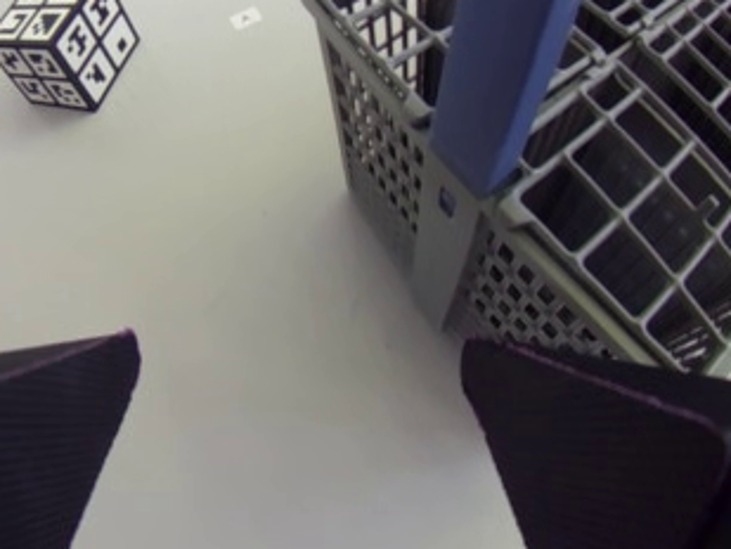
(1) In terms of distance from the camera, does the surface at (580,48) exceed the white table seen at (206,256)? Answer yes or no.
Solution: No.
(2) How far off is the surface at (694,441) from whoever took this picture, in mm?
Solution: 51 mm.
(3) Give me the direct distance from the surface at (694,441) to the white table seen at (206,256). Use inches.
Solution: 8.7 in.
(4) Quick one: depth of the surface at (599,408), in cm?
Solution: 7.0 cm.
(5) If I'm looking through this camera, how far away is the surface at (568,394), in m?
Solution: 0.079 m.
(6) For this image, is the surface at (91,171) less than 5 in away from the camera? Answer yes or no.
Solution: No.
